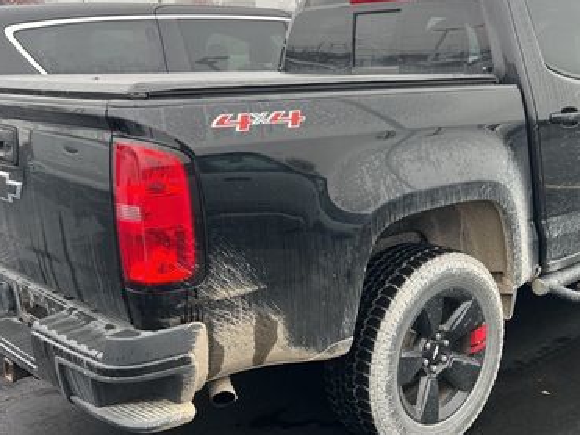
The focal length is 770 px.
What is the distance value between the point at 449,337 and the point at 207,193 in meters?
1.34

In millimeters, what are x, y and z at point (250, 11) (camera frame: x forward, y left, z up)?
(6455, 324, 1722)

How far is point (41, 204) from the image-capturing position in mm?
2769

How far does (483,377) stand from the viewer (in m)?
3.28

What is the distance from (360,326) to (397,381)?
0.28 m

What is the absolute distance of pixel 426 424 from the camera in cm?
308

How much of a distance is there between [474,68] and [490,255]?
0.88 m

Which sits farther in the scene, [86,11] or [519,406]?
[86,11]

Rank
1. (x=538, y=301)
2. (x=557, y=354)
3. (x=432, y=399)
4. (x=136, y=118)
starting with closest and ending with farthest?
1. (x=136, y=118)
2. (x=432, y=399)
3. (x=557, y=354)
4. (x=538, y=301)

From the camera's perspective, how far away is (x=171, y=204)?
2.33 meters

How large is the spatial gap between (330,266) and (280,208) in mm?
298

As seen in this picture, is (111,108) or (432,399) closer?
(111,108)

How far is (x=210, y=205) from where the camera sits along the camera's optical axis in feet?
7.81

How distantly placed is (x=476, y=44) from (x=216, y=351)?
1945 mm

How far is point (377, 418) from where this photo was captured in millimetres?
2897

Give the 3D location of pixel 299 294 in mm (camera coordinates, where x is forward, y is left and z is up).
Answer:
(2616, -33, -262)

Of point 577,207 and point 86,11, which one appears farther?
point 86,11

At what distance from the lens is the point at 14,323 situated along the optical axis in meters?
3.08

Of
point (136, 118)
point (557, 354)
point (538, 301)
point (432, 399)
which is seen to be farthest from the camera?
point (538, 301)

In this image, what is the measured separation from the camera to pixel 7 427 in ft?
12.0

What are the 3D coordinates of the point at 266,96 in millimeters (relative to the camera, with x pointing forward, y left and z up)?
(2511, 75, 395)

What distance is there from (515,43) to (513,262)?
3.28 ft

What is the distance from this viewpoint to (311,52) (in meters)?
4.50
